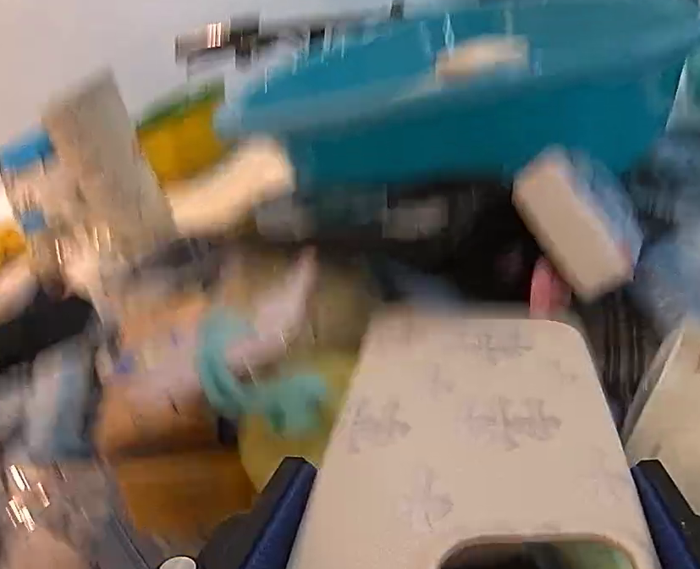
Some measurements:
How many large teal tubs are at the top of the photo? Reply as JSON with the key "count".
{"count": 1}
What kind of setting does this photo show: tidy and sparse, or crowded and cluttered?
It shows a crowded, cluttered space with many items piled together against a pale wall.
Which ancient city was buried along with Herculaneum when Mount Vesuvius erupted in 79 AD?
The Roman city of Pompeii was buried in that eruption.
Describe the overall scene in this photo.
The photo is a motion-blurred view of a jumbled pile of household items. A big teal tub sits near the top, and a pale patterned object with a rounded opening is held in front between dark blue gripper fingers. Around them are boxes and other items in orange, yellow, white and pink.
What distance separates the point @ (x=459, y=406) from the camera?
About 121 millimetres
